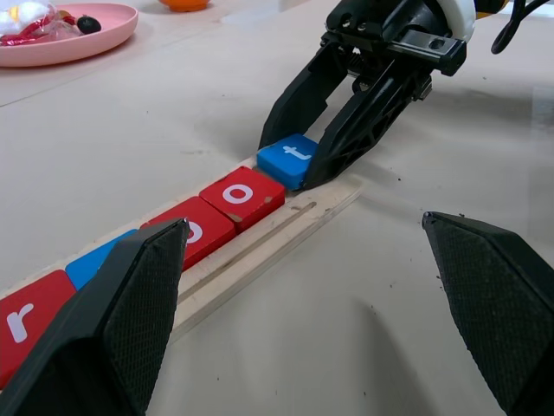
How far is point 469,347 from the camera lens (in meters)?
0.08

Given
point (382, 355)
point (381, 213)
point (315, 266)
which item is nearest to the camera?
point (382, 355)

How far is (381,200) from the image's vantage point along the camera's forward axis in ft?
0.58

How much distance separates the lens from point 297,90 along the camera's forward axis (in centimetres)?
19.1

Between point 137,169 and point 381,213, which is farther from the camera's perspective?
point 137,169

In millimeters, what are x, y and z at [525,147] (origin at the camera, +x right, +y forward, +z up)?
(157, 215, 38)

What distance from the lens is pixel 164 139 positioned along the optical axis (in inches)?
8.90

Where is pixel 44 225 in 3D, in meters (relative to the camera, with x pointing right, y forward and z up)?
(-0.115, 0.167, -0.009)

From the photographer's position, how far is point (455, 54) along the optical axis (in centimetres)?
14.8

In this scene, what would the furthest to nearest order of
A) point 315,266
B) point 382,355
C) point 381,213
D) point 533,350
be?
point 381,213 → point 315,266 → point 382,355 → point 533,350

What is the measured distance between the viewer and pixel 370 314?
0.421 feet

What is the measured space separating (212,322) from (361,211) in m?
0.09

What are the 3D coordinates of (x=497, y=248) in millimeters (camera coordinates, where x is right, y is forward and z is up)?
(47, 72, -9)

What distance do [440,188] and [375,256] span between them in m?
0.07

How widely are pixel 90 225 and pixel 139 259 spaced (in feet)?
0.37

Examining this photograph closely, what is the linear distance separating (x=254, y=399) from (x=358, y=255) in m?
0.07

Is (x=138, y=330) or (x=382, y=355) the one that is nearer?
(x=138, y=330)

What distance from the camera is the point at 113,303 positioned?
0.201ft

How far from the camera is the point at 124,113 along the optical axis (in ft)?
0.84

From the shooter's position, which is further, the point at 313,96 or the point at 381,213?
the point at 313,96

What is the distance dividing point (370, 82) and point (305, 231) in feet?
0.32

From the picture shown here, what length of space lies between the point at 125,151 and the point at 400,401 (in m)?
0.20

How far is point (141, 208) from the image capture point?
174 mm
